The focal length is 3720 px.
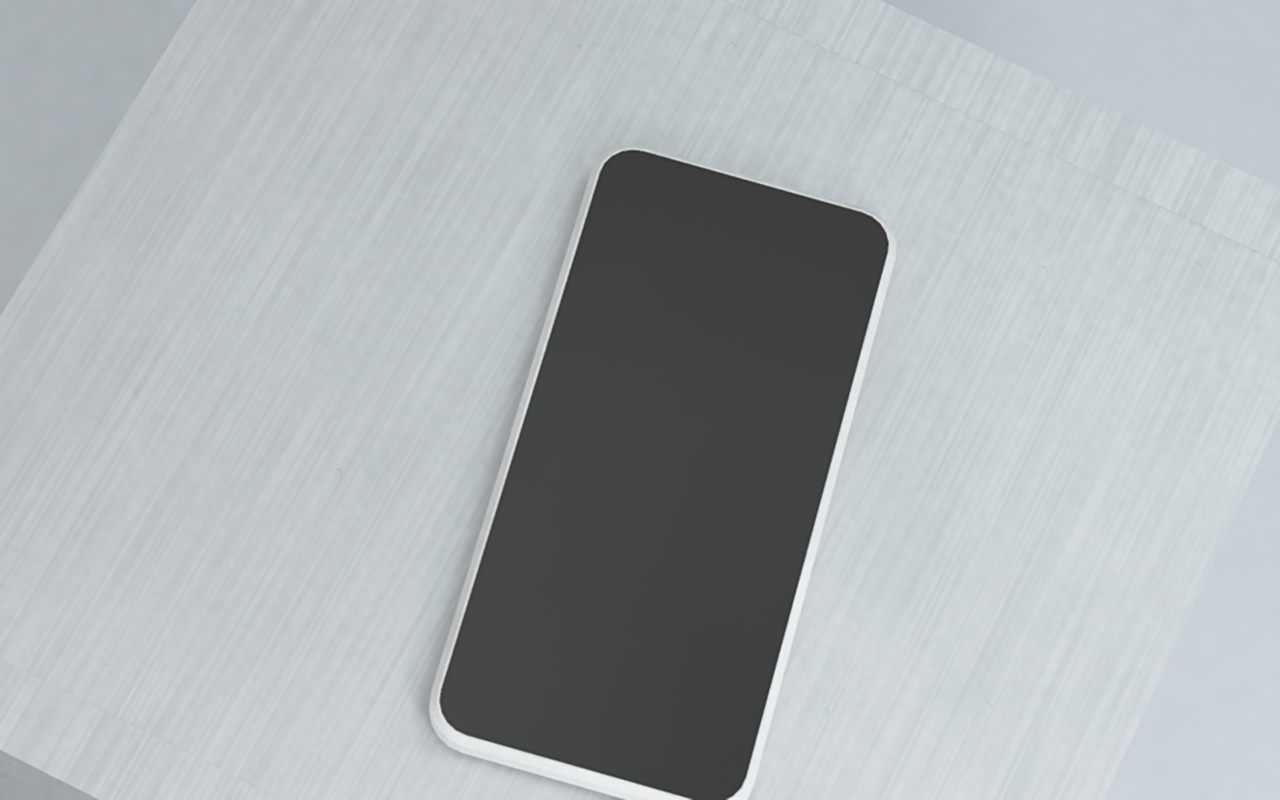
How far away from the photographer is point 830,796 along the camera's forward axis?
0.816 meters

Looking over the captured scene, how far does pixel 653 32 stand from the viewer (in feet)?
2.899

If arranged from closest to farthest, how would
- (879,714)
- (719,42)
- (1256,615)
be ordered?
1. (879,714)
2. (719,42)
3. (1256,615)

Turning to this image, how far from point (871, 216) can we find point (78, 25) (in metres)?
0.450

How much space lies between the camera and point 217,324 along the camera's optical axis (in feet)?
2.777

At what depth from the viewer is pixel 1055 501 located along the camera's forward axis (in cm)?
84.6

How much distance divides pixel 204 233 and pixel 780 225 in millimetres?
132

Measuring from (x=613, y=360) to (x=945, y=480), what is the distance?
0.080 metres

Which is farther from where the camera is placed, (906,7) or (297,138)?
(906,7)

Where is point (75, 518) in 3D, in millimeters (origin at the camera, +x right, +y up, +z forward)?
(-125, -26, 826)

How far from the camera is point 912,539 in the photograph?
0.840 m

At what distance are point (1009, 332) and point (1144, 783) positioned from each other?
33.8 centimetres

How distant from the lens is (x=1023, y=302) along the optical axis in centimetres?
86.5

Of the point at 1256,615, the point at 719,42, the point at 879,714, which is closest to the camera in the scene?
the point at 879,714

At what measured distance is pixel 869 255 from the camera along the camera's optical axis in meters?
0.857

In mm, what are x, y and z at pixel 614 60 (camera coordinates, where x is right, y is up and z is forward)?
(-6, 80, 880)

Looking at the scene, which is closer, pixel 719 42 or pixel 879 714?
pixel 879 714

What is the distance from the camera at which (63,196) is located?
1209 mm

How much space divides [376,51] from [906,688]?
0.196 meters

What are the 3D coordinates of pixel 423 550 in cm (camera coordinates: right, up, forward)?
(-4.8, -3.4, 83.0)

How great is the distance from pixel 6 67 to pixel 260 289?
40.3 cm

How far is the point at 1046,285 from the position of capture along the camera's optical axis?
867 millimetres
